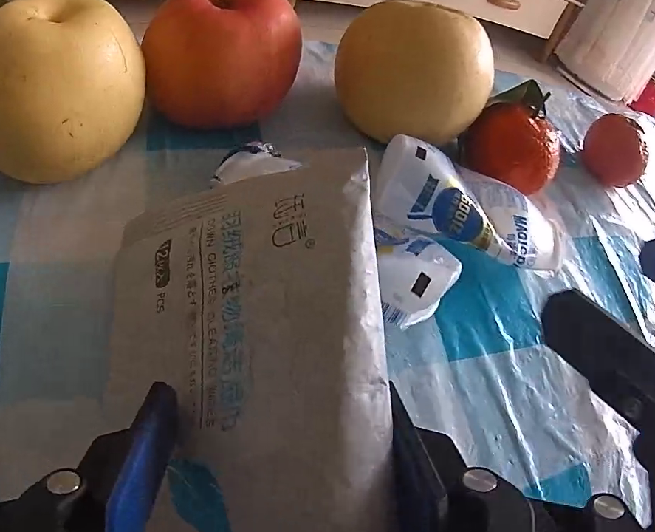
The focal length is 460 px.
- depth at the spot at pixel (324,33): 1.165 m
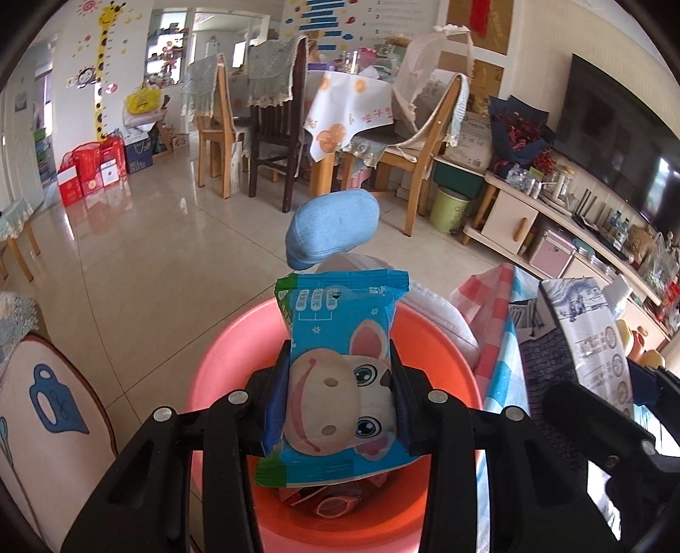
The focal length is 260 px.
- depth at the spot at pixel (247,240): 1.166 m
